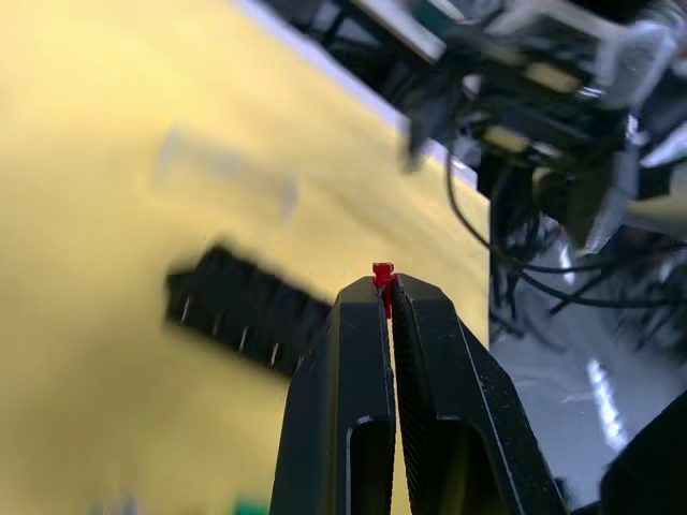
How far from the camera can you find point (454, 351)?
67mm

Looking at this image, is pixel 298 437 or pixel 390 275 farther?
pixel 390 275

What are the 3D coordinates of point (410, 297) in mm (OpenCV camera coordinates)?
(12, 8, 78)

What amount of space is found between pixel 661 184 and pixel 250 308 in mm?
346

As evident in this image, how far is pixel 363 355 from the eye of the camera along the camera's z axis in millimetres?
66

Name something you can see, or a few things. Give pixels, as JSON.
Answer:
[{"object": "clear cover", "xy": [227, 182]}]

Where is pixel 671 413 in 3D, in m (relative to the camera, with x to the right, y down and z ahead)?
(0.219, 0.108, 0.279)

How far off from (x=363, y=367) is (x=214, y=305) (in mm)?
153

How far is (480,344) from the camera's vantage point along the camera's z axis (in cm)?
7.0

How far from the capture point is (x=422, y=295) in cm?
8.0

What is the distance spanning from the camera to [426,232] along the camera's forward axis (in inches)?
16.05

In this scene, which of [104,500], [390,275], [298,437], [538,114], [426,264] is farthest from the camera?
[426,264]

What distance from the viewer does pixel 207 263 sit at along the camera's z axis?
0.210 meters

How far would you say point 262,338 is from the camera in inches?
8.04

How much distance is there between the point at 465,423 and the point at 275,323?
0.514ft

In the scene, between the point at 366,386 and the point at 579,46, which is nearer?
the point at 366,386

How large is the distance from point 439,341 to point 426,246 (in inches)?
12.99

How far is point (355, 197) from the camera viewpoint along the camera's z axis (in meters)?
0.380
